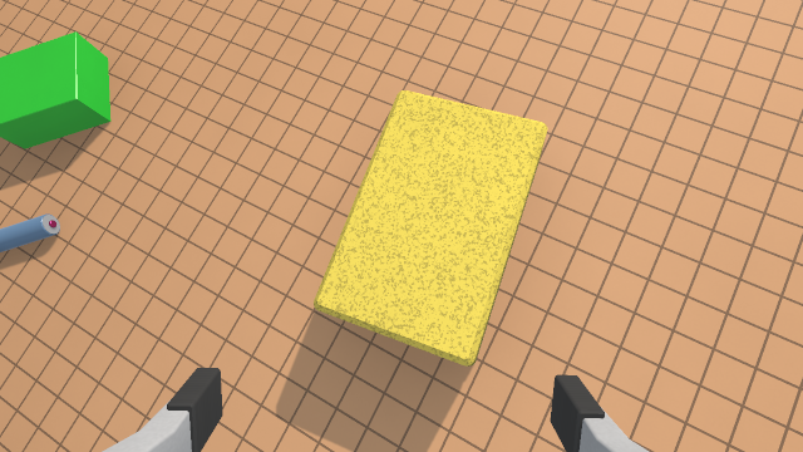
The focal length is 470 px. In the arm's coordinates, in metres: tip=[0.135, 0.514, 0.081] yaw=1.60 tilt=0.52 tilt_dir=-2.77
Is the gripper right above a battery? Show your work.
Battery: pixel (28, 231)
Spot straight below the gripper: (423, 385)
Error right in the image ≈ -0.184 m
Error up in the image ≈ 0.062 m
Image right, in the arm's axes = (cos(yaw), sin(yaw)) = (cos(1.60), sin(1.60)) = (-0.029, 1.000)
Image up, in the arm's axes = (-sin(yaw), cos(yaw)) = (-1.000, -0.029)
Move = error right · image right + error up · image up = -0.184 · (-0.029, 1.000) + 0.062 · (-1.000, -0.029) = (-0.057, -0.186) m
Goal = tip + move = (0.135, 0.514) + (-0.057, -0.186) = (0.078, 0.328) m
Length of the move = √((-0.057)² + (-0.186)²) = 0.195 m
Lined up (within 0.02 m)? 0.195 ≥ 0.02, so no
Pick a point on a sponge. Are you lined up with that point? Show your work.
Sponge: pixel (433, 225)
Spot straight below the gripper: (423, 385)
Error right in the image ≈ 0.007 m
Error up in the image ≈ 0.055 m
Image right, in the arm's axes = (cos(yaw), sin(yaw)) = (cos(1.60), sin(1.60)) = (-0.029, 1.000)
Image up, in the arm's axes = (-sin(yaw), cos(yaw)) = (-1.000, -0.029)
Move = error right · image right + error up · image up = 0.007 · (-0.029, 1.000) + 0.055 · (-1.000, -0.029) = (-0.055, 0.005) m
Goal = tip + move = (0.135, 0.514) + (-0.055, 0.005) = (0.080, 0.519) m
Length of the move = √((-0.055)² + 0.005²) = 0.055 m
Lined up (within 0.02 m)? 0.055 ≥ 0.02, so no
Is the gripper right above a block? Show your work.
Block: pixel (53, 91)
Spot straight below the gripper: (423, 385)
Error right in the image ≈ -0.177 m
Error up in the image ≈ 0.129 m
Image right, in the arm's axes = (cos(yaw), sin(yaw)) = (cos(1.60), sin(1.60)) = (-0.029, 1.000)
Image up, in the arm's axes = (-sin(yaw), cos(yaw)) = (-1.000, -0.029)
Move = error right · image right + error up · image up = -0.177 · (-0.029, 1.000) + 0.129 · (-1.000, -0.029) = (-0.124, -0.181) m
Goal = tip + move = (0.135, 0.514) + (-0.124, -0.181) = (0.011, 0.333) m
Length of the move = √((-0.124)² + (-0.181)²) = 0.219 m
Lined up (within 0.02 m)? 0.219 ≥ 0.02, so no
